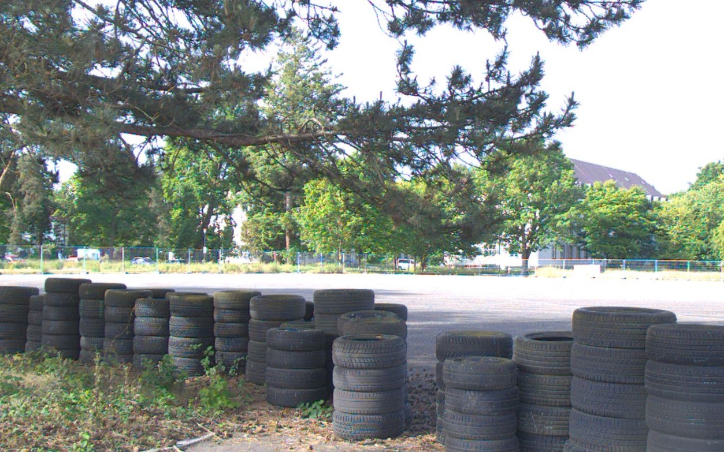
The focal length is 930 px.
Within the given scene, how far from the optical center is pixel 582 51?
9.04 metres

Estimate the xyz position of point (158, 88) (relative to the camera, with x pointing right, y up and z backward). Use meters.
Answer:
(-2.61, 1.69, -12.24)

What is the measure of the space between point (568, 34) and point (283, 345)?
13.3ft

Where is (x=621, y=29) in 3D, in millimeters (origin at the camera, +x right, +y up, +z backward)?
(2497, 1809, -8868)

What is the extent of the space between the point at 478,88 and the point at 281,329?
3.46 m

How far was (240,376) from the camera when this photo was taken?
11.3 m

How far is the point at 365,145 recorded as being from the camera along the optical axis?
389 inches

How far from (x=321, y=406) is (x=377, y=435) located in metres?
1.32

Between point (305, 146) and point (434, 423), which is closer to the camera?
point (434, 423)

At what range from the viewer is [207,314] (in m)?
11.6

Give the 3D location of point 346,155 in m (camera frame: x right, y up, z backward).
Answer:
(-0.16, 0.73, -10.14)

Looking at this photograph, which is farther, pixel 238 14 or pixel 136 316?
pixel 136 316

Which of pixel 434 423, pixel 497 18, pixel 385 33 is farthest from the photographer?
pixel 385 33

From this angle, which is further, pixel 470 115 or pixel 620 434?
pixel 470 115

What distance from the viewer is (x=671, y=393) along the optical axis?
5.86 m

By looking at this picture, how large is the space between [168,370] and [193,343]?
1.51 meters

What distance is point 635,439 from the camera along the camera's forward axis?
6.27 meters

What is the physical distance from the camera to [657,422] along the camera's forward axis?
601cm

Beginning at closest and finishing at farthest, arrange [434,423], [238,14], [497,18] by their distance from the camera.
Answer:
[238,14] → [434,423] → [497,18]

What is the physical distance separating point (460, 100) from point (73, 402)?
5544mm

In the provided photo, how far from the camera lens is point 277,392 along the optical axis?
30.7 ft

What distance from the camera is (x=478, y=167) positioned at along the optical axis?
10.1 meters

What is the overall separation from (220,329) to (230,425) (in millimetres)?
3099
